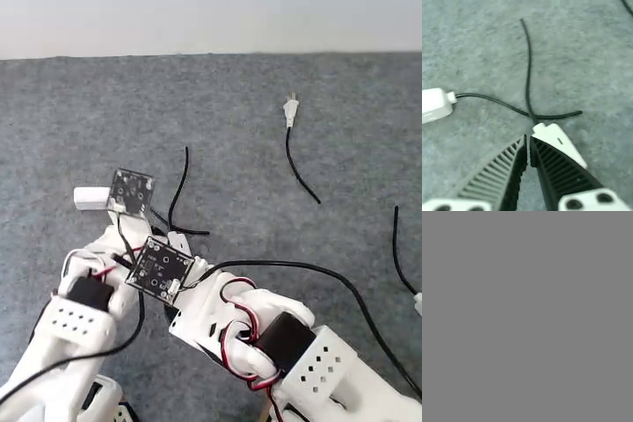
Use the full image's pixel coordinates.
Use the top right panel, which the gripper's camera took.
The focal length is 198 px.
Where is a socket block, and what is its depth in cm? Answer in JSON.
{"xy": [428, 106], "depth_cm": 17.5}
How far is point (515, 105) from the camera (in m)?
0.208
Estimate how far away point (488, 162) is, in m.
0.100
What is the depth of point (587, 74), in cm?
22.5
